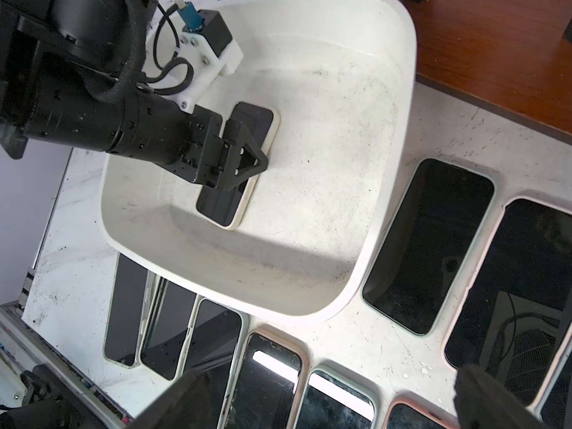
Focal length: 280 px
> What is the separation between the fingertips and the white storage box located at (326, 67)?
(A) 33 centimetres
(B) 74 centimetres
(C) 49 centimetres
A
> Gripper needs to face the smaller phone located at (335, 417). What's the shift across and up/down?
(A) 0 centimetres to the right; 19 centimetres down
(B) 0 centimetres to the right; 19 centimetres up
A
> How far forward is the smaller phone located at (335, 417), measured from the fingertips along where the gripper points?
(A) 20 centimetres
(B) 10 centimetres
B
